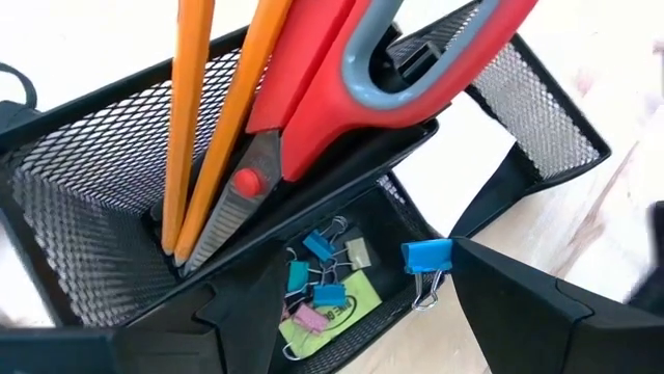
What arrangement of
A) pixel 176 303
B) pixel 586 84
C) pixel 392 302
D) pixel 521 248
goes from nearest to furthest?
1. pixel 176 303
2. pixel 392 302
3. pixel 521 248
4. pixel 586 84

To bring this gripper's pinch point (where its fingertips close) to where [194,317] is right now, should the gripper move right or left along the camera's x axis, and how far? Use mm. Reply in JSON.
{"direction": "left", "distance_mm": 35}

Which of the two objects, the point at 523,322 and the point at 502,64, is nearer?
the point at 523,322

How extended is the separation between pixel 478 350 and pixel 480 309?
0.392 feet

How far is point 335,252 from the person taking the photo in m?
0.183

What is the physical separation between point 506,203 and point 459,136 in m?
0.051

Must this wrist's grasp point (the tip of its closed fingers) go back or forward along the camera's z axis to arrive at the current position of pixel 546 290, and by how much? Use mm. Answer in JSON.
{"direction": "back", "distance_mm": 41}

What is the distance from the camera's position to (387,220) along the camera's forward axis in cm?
19.1

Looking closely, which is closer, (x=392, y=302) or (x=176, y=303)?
(x=176, y=303)

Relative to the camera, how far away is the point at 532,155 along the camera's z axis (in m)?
0.203

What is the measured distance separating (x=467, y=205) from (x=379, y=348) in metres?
0.094

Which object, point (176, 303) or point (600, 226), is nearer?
point (176, 303)

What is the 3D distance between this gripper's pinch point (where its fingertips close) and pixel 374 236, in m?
0.080

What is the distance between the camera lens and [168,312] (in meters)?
0.062

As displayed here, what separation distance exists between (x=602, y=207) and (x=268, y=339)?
0.235 m

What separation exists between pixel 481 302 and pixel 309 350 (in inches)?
4.39

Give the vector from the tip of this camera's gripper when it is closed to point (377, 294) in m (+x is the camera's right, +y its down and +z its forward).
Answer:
(0.013, 0.037, 0.072)

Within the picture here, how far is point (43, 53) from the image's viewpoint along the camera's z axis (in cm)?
18.4

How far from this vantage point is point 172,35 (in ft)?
0.651

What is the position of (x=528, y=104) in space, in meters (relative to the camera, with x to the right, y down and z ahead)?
(0.111, -0.049, 0.190)

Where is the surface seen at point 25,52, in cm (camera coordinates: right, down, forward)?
(-16.9, -7.6, 18.2)

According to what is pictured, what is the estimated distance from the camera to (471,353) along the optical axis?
183mm

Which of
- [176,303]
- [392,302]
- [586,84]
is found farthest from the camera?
[586,84]

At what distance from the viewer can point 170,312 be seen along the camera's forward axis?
0.062 m

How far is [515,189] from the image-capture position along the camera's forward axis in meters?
0.211

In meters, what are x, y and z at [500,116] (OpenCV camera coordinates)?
(0.104, -0.047, 0.210)

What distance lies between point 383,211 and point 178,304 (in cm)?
14.0
